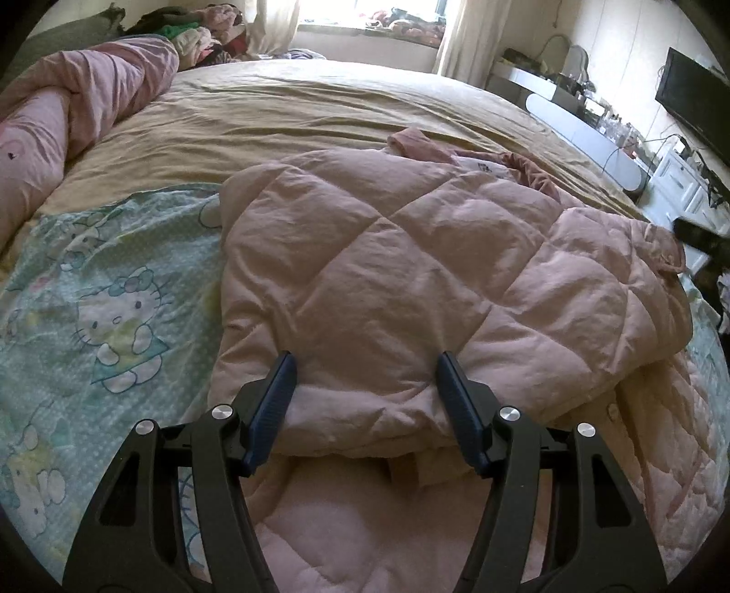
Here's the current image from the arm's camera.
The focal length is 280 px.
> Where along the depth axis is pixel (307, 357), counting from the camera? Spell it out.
Four inches
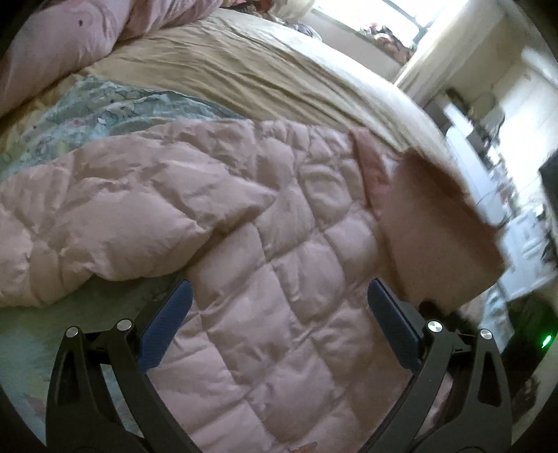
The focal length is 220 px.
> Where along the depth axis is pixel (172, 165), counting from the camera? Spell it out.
Six inches
